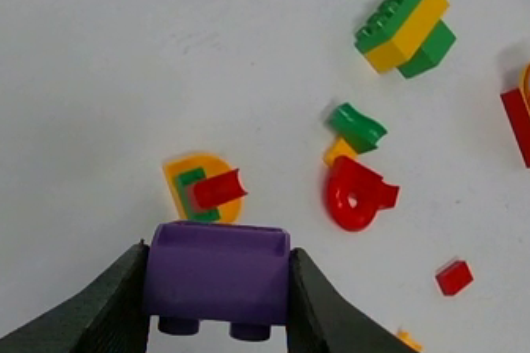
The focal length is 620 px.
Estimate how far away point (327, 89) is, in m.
0.416
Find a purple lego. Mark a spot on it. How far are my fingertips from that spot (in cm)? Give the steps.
Where the fingertips would meet: at (217, 258), depth ≈ 14.9 cm
Purple lego: at (210, 271), depth ≈ 13.2 cm
Forward = object depth - fingertip depth = 13.2 - 14.9 = -1.7 cm
Right of the fingertips ≈ -0.1 cm
Down from the fingertips ≈ 0.1 cm
Distance = sqrt(forward^2 + right^2 + down^2) = sqrt((-1.7)^2 + (-0.1)^2 + 0.1^2) = 1.7 cm
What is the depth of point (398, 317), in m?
0.414
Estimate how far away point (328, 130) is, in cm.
41.1
